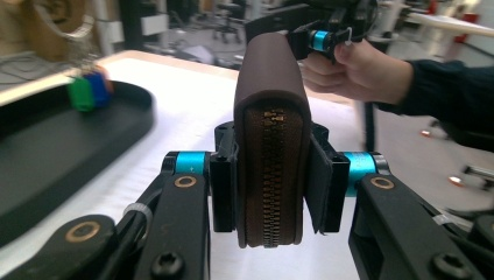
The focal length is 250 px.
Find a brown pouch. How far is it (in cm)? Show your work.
Position in the image: (272, 111)
Opposite edges: (235, 140), (309, 140)
Span in the image = 309 - 235 = 74 px
True span ≈ 2.4 cm
Depth = focal length × true span / span in the image = 250 × 2.4 / 74 = 8.1 cm
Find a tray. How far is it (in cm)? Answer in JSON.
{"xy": [61, 142], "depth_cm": 29.2}
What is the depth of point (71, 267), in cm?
4.6
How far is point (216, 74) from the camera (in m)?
0.55
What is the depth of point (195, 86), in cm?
47.7
